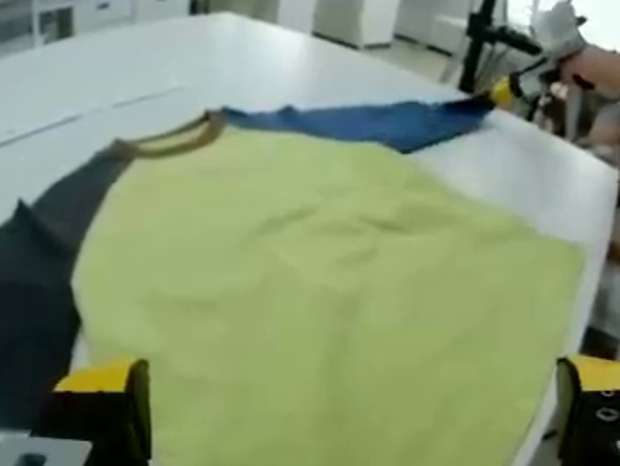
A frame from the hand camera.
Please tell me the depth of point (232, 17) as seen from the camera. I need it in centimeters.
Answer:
100.2
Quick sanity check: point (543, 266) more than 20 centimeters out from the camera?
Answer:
yep
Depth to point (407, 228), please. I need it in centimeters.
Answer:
31.3
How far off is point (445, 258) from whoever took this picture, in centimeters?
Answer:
28.9
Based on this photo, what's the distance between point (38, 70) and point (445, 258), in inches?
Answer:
31.3
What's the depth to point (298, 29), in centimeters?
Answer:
297.4
